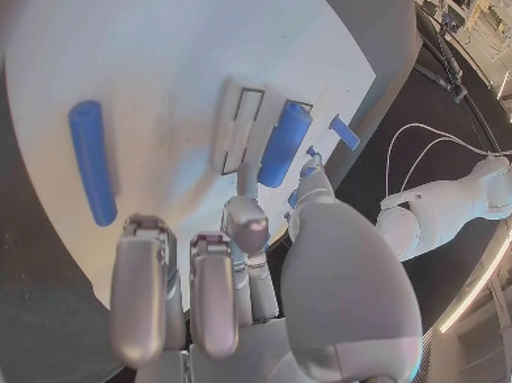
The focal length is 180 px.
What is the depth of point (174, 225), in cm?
13.3
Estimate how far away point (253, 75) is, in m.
0.099
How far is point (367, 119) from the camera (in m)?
0.391
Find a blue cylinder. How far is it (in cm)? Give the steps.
Location: (284, 143)
Edges: (270, 138), (296, 150)
Size in pixels = sqrt((296 - 270)^2 + (150 - 138)^2) = 29 px
True size: about 2.2 cm
Depth = focal length * true size / size in pixels = 180 * 2.2 / 29 = 13.7 cm
